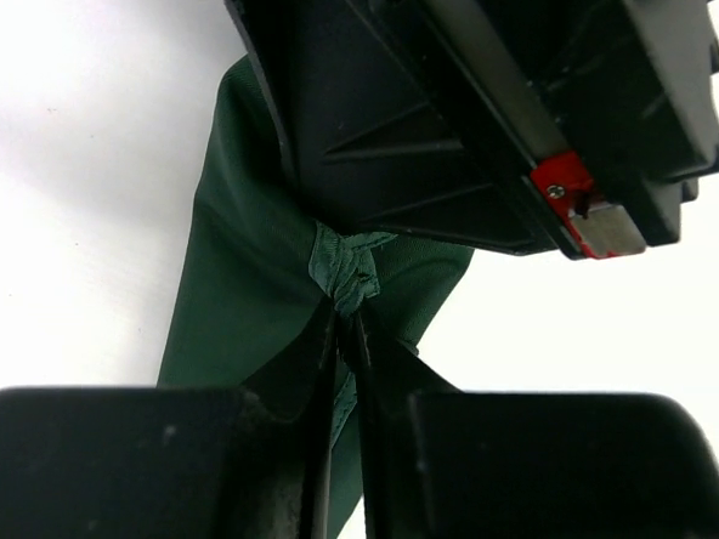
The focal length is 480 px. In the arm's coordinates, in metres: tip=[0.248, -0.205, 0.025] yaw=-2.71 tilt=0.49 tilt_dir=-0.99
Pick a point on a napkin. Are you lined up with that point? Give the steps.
Napkin: pixel (232, 284)
Spot straight below the gripper: (347, 287)
Gap right in the image: about -0.036 m
Gap up in the image: about 0.005 m
Image right, in the arm's axes = (cos(yaw), sin(yaw)) = (cos(-2.71), sin(-2.71)) = (-0.908, -0.418)
Image up, in the arm's axes = (-sin(yaw), cos(yaw)) = (0.418, -0.908)
Move = gap right * image right + gap up * image up = -0.036 * (-0.908, -0.418) + 0.005 * (0.418, -0.908) = (0.035, 0.011) m
New position = tip + move = (0.248, -0.205) + (0.035, 0.011) = (0.283, -0.194) m
Distance to move = sqrt(0.035^2 + 0.011^2) = 0.037 m
Lined up (within 0.02 m)? 0.037 >= 0.02, so no
